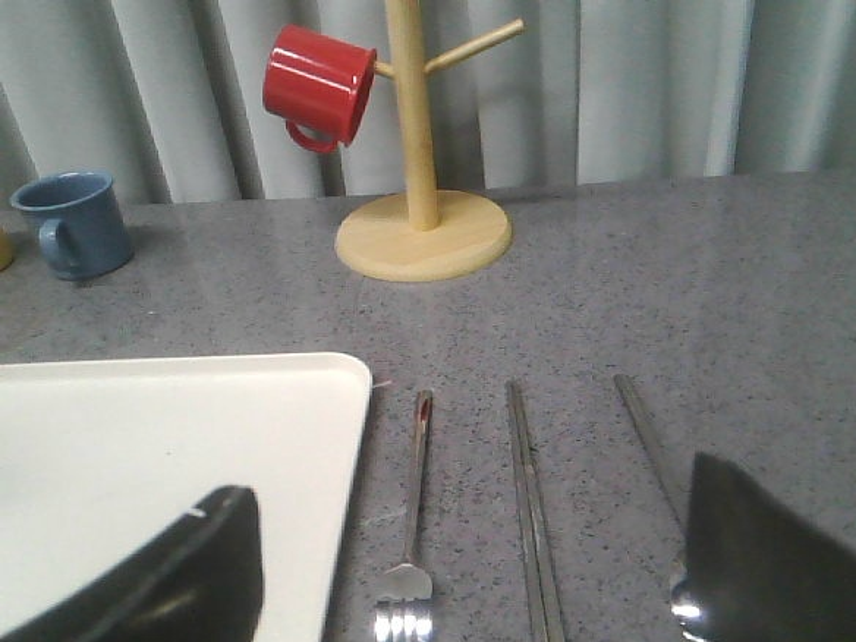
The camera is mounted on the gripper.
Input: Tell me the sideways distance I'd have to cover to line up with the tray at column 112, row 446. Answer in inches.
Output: Left: 8.2 inches.
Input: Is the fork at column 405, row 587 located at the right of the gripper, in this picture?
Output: No.
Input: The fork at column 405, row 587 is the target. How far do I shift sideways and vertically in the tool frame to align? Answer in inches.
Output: Left: 1.2 inches, down: 6.0 inches.
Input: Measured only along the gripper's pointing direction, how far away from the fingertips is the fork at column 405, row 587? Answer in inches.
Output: 6.8 inches.
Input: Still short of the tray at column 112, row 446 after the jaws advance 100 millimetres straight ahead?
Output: Yes.
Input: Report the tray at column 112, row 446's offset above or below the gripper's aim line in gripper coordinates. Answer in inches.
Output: Down: 5.3 inches.
